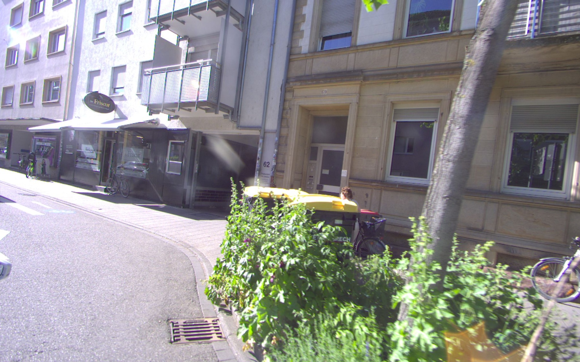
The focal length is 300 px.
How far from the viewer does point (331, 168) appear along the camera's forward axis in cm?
853

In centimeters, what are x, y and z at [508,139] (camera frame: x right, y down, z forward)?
(427, -94, 585)

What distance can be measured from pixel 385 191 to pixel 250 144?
25.7ft

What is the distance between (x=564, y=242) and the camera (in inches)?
208

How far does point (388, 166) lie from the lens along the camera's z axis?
7.15 metres

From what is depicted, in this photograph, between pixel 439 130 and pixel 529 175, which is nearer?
pixel 439 130

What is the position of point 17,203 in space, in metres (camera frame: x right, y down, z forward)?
(-7.84, 0.40, 8.53)

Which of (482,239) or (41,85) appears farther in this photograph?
(41,85)

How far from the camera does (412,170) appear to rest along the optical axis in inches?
484

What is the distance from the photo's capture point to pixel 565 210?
530 cm

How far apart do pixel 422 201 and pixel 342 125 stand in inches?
122

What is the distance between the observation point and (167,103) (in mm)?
9386

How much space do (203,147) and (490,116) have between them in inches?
463

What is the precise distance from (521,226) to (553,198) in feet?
2.50

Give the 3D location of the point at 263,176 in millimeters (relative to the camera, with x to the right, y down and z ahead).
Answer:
(-832, -355, 8879)

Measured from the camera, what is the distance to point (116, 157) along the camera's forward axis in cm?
1319

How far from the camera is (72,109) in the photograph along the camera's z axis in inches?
619

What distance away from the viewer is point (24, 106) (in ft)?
63.2

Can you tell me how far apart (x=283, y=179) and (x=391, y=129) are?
10.4 feet

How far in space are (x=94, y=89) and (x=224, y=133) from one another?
9015 mm

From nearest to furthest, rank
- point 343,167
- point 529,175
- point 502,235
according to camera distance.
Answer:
point 502,235, point 343,167, point 529,175

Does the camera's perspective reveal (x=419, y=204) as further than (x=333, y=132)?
No

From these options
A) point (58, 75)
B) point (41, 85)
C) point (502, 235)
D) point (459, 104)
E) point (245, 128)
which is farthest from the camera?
point (41, 85)
